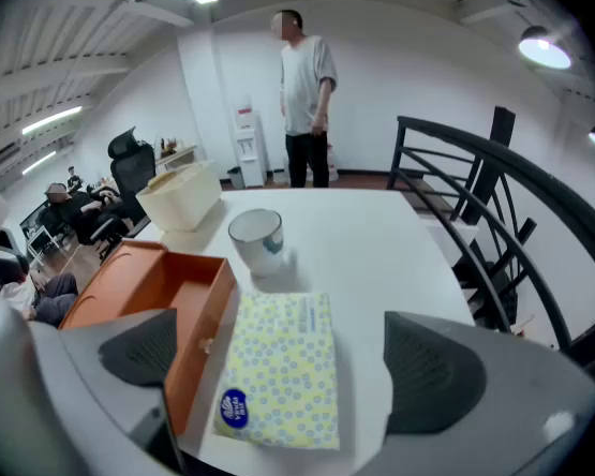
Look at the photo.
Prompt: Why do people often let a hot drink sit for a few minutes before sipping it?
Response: They let it cool so that it doesn't burn their mouth.

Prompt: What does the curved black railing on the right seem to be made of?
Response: It seems to be made of black-painted metal.

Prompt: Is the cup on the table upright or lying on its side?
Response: The cup is standing upright.

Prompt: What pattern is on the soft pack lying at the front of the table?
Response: It has a pattern of small bluish flower-like spots on a pale yellow background.

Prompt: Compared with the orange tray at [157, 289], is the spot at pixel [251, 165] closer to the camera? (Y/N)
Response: N

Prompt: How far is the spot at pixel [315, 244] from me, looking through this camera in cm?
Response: about 32.1 centimetres

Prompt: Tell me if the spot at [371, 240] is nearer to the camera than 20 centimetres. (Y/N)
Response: N

